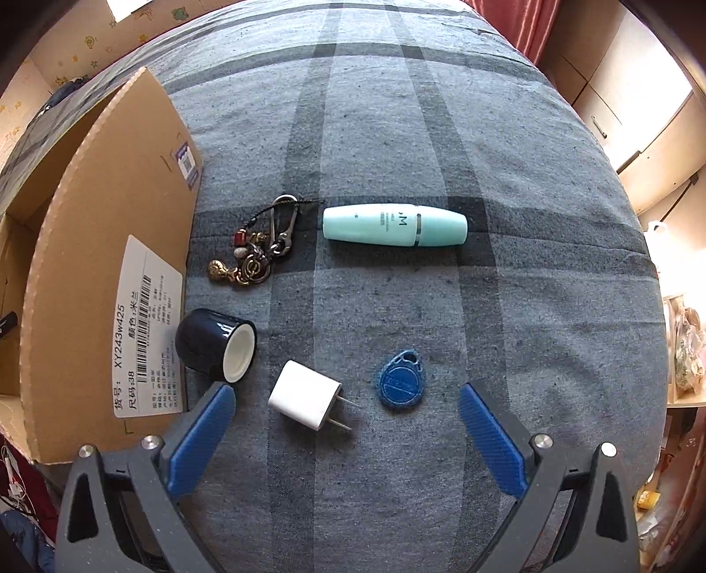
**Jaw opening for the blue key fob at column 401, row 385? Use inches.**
1.0 in

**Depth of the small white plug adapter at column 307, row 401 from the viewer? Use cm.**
12.6 cm

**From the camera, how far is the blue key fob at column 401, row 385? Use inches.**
5.6 in

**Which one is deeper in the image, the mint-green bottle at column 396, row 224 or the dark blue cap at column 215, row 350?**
the mint-green bottle

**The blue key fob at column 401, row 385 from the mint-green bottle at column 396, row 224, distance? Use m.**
0.090 m

